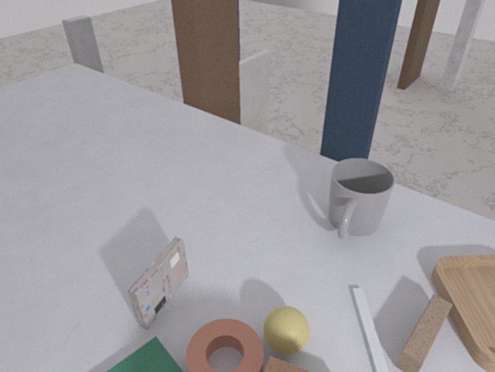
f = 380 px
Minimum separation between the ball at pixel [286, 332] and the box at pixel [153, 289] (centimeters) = 10.0
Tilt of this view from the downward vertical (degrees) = 52
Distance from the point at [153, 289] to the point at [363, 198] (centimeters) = 23.2
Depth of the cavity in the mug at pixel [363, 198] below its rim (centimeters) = 6.0
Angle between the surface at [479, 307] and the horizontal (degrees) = 0
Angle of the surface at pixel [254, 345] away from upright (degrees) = 90
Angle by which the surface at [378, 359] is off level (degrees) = 1
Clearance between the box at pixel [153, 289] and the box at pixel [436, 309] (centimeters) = 21.2
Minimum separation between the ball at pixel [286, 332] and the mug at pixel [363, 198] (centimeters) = 10.2
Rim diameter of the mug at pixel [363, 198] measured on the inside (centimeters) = 6.7
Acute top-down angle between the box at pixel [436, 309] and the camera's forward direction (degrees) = 41
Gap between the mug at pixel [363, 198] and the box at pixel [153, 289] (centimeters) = 16.1
